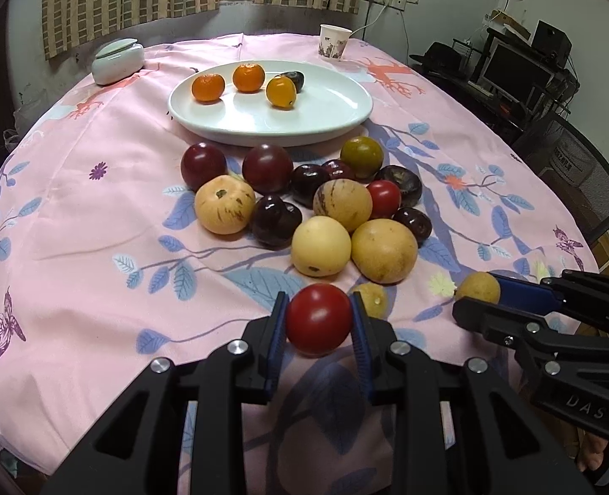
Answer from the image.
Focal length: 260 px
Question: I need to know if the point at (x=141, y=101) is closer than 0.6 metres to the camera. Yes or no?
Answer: yes

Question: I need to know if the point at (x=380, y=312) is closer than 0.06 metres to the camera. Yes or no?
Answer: no

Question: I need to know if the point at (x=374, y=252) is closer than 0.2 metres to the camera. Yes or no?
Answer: yes

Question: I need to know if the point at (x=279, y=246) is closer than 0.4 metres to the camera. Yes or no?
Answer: yes

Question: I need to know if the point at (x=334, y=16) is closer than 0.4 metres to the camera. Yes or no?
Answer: no

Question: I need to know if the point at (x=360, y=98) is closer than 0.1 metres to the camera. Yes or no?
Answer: no

